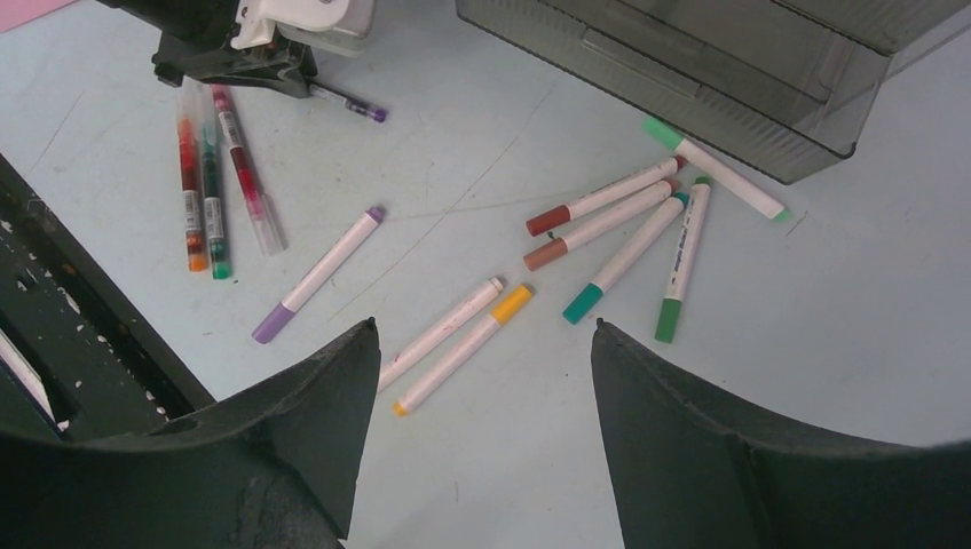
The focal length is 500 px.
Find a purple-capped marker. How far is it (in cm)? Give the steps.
Position in the image: (352, 239)
Edge pixels: (256, 341), (381, 208)
Size in pixels = sqrt((381 - 256)^2 + (341 - 208)^2) = 183 px
True size ≈ 12.6 cm
Depth = focal length * true size / size in pixels = 500 * 12.6 / 183 = 34.4 cm
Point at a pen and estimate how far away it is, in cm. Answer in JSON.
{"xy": [268, 237], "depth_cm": 34.8}
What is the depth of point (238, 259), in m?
0.353
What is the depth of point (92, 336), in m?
0.342
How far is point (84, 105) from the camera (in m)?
0.367
